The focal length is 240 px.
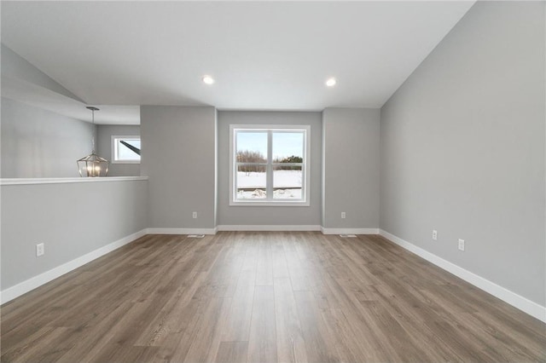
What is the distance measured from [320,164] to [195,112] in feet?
8.75

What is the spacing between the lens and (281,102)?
441 centimetres

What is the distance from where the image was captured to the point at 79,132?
5730mm

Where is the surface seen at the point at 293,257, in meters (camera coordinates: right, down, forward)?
(0.29, 1.05, 3.23)

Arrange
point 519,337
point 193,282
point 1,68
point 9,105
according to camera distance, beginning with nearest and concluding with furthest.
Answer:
point 519,337 → point 193,282 → point 1,68 → point 9,105

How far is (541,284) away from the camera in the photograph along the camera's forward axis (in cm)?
185

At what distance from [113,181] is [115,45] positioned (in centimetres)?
190

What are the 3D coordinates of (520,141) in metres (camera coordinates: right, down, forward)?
(2.14, -0.34, 2.03)

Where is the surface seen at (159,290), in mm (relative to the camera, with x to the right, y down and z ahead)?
(-1090, 1049, 2252)

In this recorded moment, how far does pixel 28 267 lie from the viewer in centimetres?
227

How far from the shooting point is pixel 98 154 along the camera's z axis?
20.3 feet

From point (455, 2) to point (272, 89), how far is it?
8.13ft

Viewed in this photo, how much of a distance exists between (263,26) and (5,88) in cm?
425

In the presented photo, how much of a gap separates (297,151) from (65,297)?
411 centimetres

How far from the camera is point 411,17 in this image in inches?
106

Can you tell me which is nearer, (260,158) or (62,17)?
(62,17)

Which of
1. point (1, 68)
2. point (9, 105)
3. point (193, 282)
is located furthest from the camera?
point (9, 105)

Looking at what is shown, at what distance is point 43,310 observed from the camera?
1.91 m

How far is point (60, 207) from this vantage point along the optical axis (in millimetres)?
2662

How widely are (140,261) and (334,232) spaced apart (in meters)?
3.30

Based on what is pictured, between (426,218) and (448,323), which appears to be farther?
(426,218)

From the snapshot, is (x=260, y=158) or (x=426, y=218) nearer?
(x=426, y=218)

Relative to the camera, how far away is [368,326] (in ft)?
5.60
